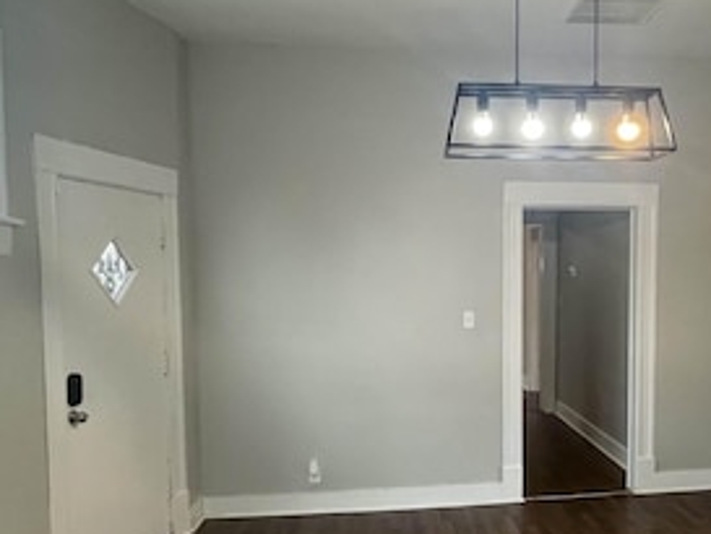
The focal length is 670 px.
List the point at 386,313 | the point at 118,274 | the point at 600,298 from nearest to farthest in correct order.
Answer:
the point at 118,274 < the point at 386,313 < the point at 600,298

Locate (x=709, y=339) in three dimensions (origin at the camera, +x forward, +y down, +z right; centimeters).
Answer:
(433, 52, 252)

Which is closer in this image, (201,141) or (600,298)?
(201,141)

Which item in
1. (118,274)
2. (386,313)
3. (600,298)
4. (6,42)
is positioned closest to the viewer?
(6,42)

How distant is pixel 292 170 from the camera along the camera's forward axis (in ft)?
14.7

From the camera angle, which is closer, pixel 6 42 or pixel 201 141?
pixel 6 42

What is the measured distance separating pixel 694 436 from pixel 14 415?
403 centimetres

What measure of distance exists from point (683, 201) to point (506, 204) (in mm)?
1261

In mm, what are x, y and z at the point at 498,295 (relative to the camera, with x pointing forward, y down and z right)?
(4390, 203, 993)

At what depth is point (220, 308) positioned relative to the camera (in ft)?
14.7

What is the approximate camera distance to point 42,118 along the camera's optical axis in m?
3.29

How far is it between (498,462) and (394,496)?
74cm

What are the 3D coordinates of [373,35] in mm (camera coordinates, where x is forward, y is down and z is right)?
(4230, -1384, 164)

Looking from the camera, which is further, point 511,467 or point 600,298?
point 600,298

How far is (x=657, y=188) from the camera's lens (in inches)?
172

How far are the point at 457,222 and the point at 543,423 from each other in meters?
3.44

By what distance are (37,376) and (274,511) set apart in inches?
74.0

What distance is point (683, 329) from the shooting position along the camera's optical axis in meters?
4.35

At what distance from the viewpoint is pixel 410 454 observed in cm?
439

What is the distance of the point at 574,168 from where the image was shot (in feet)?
14.4

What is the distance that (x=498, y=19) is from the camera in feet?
12.6

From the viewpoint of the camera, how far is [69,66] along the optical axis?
11.5 feet

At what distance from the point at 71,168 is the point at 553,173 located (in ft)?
9.15
